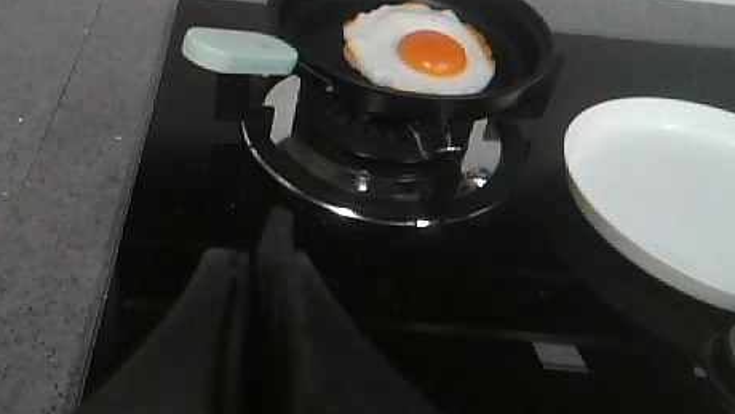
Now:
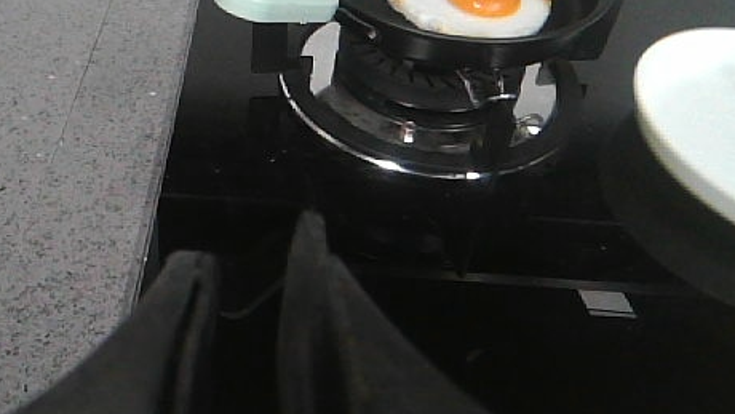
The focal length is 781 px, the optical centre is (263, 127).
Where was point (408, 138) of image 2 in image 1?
[362, 186]
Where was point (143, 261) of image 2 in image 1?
[103, 298]
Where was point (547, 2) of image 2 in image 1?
[491, 64]
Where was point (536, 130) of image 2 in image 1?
[482, 182]
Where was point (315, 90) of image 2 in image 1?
[276, 139]
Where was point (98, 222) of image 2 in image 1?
[60, 260]
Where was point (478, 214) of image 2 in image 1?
[426, 260]
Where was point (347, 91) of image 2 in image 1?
[306, 141]
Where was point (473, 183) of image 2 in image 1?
[422, 230]
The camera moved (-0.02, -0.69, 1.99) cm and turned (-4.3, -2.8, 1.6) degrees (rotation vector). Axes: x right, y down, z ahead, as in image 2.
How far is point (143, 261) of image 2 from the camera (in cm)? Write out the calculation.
Match in image 1: (103, 298)
Lens distortion: small
Corrected for the turn = (103, 298) rotated by (4.3, 2.8, -1.6) degrees = (148, 240)
Disparity in y = 240 − 261 = -21 px
Pixels from centre = 240 − 127 = 113 px
Depth = (focal length × move down − pixels from centre × move ahead) / disparity = (781 × (-0.69) − 113 × 1.99) / (-21) = (-538.89 − 224.87) / (-21) = -763.76 / (-21) = 36.4 cm
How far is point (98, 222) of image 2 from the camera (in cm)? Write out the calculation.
Match in image 1: (60, 260)
Lens distortion: small
Corrected for the turn = (60, 260) rotated by (4.3, 2.8, -1.6) degrees = (105, 204)
Disparity in y = 204 − 222 = -18 px
Pixels from centre = 204 − 127 = 77 px
Depth = (focal length × move down − pixels from centre × move ahead) / disparity = (781 × (-0.69) − 77 × 1.99) / (-18) = (-538.89 − 153.23) / (-18) = -692.12 / (-18) = 38.5 cm
